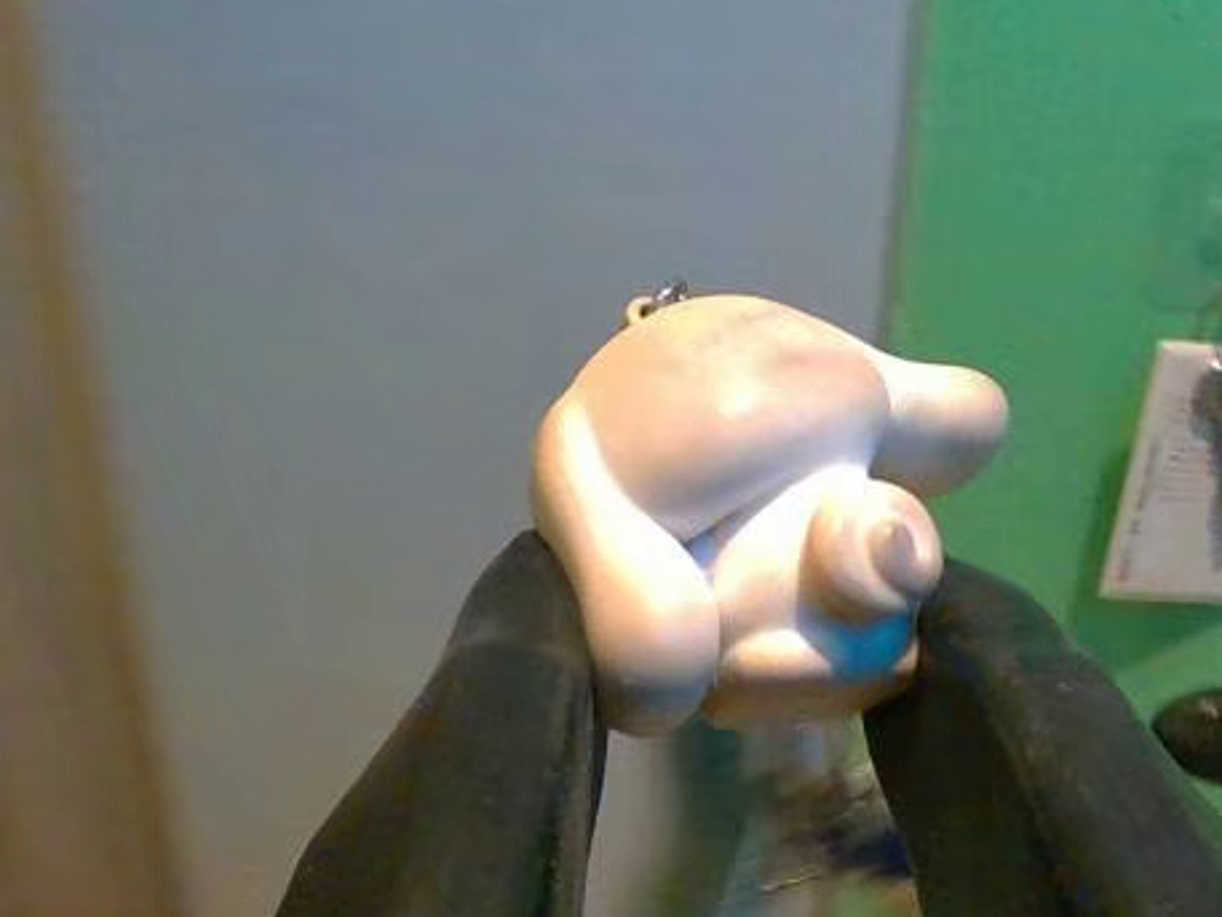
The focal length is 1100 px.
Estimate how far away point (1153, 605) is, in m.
0.364
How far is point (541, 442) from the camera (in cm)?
9.3
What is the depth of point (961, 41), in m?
0.315
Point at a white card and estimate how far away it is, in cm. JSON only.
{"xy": [1169, 554], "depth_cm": 35.2}
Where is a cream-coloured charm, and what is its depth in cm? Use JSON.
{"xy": [736, 461], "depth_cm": 8.6}
